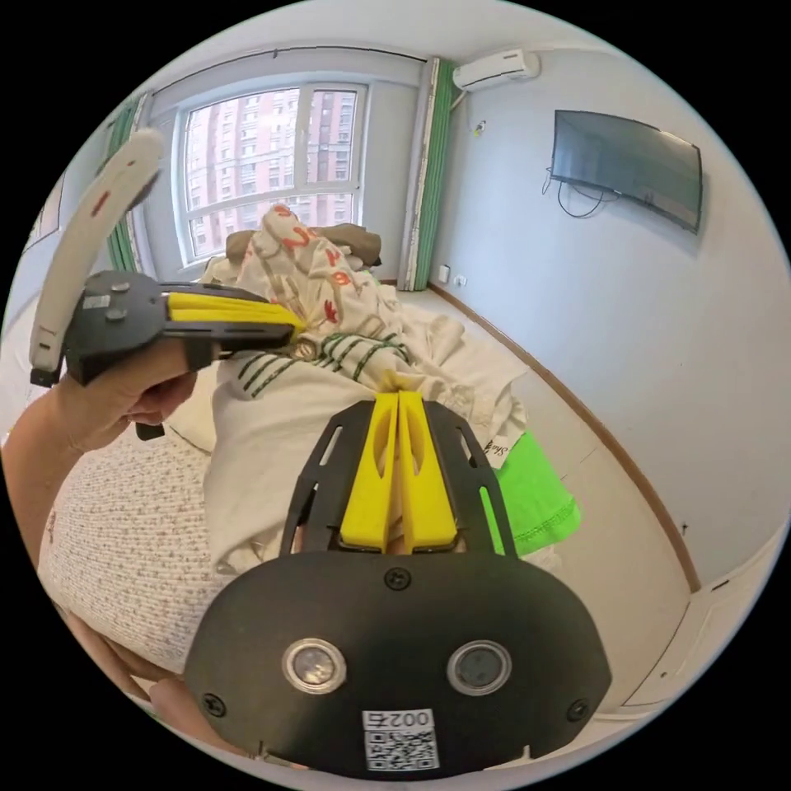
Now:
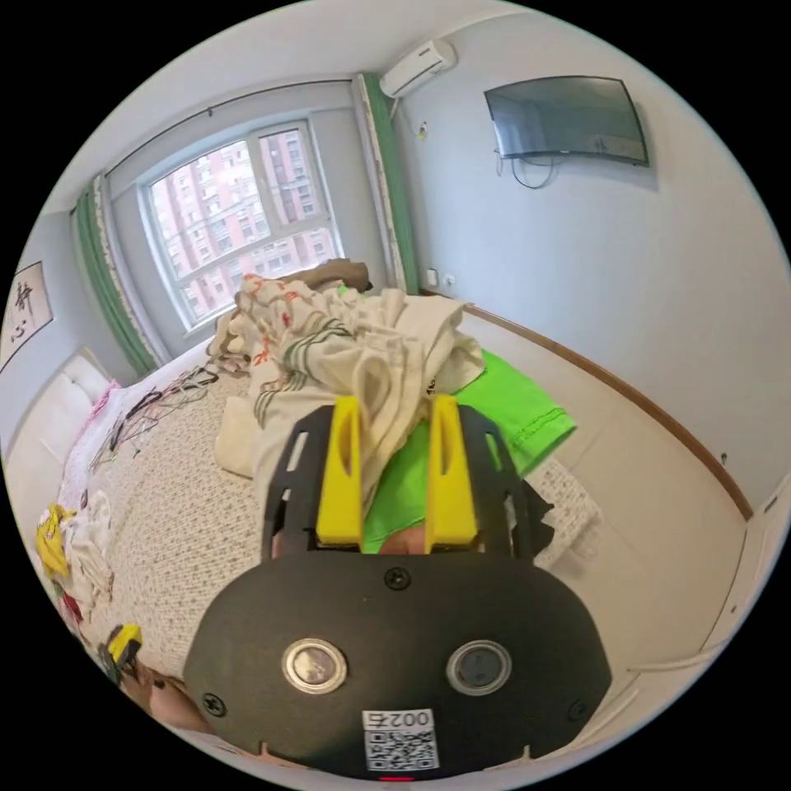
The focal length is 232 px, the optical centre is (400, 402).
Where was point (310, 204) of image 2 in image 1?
[344, 171]
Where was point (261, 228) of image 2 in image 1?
[288, 181]
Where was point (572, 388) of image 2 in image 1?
[552, 423]
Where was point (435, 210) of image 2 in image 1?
[467, 208]
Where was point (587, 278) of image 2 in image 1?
[599, 319]
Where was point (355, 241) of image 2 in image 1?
[377, 215]
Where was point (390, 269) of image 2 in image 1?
[405, 254]
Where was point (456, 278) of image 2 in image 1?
[467, 280]
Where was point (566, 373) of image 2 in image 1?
[551, 406]
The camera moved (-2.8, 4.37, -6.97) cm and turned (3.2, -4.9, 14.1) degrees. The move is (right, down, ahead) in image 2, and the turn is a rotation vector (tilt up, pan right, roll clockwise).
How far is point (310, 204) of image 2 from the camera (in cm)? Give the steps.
Match in image 1: (344, 171)
Lens distortion: too large to triangulate
Depth by eye ≈ 206.6 cm
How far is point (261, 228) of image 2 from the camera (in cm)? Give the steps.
Match in image 1: (288, 181)
Lens distortion: too large to triangulate
Depth by eye ≈ 196.7 cm
